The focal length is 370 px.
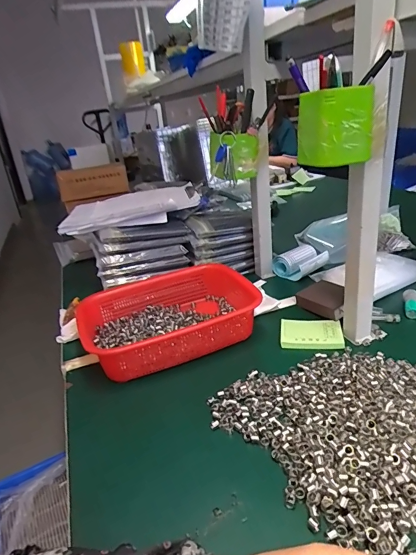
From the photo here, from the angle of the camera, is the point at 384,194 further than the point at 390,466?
Yes

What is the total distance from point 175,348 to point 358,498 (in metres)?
0.300

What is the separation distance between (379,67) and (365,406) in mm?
384

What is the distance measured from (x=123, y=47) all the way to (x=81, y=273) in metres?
1.583

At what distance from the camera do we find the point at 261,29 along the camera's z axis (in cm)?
67.1

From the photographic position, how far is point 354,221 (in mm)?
511

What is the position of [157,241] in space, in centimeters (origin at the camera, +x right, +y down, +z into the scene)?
(-10.8, -7.7, 79.5)

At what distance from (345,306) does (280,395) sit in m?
0.205

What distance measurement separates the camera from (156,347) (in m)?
0.539

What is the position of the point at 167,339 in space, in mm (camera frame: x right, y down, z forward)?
(-59, 90, 540)

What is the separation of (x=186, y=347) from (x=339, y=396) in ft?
0.738

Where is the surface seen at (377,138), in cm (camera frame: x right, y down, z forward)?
(20.9, -17.2, 46.1)

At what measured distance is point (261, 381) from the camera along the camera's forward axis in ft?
1.696

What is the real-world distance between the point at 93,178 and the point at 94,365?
1074 mm

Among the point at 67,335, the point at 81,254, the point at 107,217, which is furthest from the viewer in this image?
the point at 81,254

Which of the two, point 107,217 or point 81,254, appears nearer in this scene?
point 107,217

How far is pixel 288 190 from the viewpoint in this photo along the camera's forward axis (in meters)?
1.750

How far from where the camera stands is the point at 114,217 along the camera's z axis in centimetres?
79.4

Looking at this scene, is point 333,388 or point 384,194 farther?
point 384,194

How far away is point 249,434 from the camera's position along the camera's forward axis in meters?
0.440

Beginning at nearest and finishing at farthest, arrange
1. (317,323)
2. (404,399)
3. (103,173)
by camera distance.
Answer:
(404,399) < (317,323) < (103,173)

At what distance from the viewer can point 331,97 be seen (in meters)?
0.412

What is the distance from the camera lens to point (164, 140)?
6.919 ft
